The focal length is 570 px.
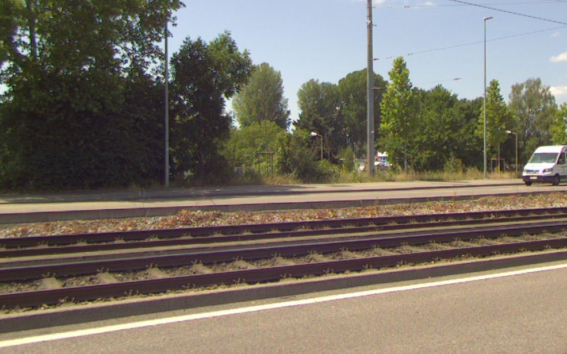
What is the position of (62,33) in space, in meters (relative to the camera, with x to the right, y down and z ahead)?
(-8.70, -5.44, 22.27)

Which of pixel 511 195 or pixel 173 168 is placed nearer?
pixel 511 195

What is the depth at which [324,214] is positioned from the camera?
520 inches

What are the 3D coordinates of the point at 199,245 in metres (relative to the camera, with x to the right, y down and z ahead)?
(-1.33, 1.05, 9.16)

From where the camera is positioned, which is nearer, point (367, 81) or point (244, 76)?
point (244, 76)

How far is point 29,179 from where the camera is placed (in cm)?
2382

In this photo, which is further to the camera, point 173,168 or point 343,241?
point 173,168

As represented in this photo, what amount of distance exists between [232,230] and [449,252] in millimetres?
4716

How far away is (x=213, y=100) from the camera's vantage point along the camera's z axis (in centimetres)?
2806

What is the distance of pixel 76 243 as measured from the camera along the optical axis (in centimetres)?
914

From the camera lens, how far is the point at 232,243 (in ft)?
30.9

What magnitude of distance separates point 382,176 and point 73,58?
1973cm

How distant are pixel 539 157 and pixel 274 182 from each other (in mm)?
19211

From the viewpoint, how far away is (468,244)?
9168 mm

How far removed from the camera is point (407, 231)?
1041 cm

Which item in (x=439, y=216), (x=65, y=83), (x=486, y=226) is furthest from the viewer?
(x=65, y=83)

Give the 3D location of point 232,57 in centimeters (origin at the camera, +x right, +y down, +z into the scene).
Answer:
(-258, -577, 2826)

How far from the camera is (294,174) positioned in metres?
31.6

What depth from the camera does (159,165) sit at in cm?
3152

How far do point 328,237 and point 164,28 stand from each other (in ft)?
60.0

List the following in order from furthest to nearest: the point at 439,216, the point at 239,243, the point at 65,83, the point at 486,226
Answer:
the point at 65,83, the point at 439,216, the point at 486,226, the point at 239,243

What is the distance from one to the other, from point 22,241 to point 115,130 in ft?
53.6

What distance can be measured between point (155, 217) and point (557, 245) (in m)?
7.98
